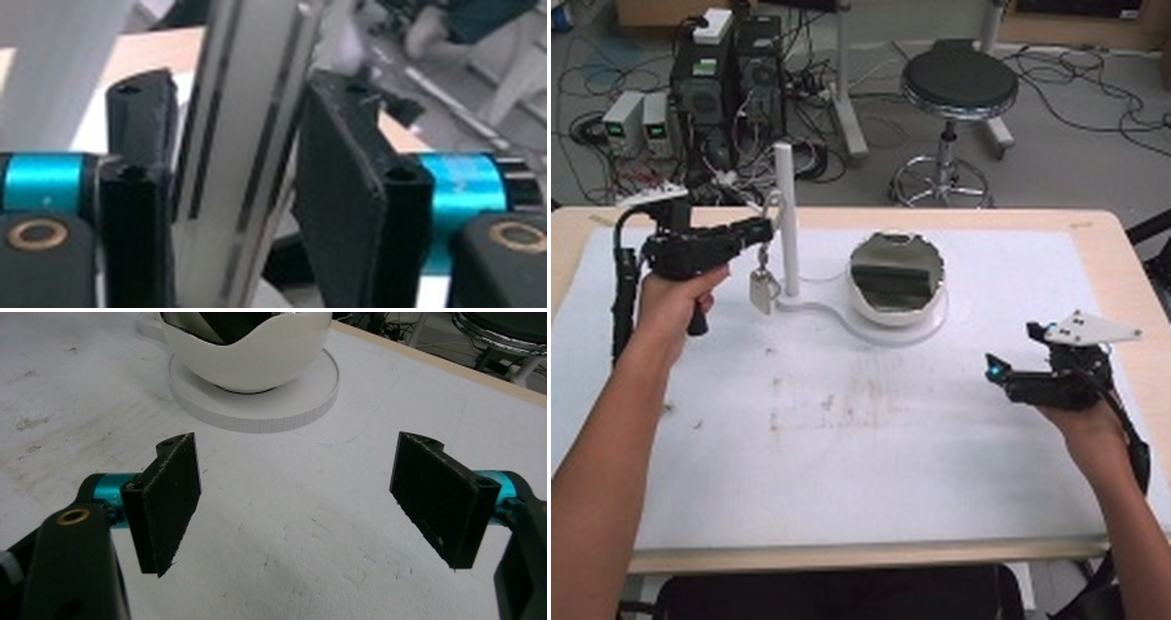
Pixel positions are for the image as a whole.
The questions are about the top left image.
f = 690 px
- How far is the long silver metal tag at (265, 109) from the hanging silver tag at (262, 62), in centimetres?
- about 0.7 cm
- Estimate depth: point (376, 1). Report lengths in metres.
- about 3.424 m
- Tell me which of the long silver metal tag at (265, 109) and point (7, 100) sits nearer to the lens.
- the long silver metal tag at (265, 109)
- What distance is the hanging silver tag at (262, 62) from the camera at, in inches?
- about 3.7 in
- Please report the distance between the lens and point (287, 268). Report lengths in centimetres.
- about 23.7 cm
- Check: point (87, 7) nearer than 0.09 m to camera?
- no
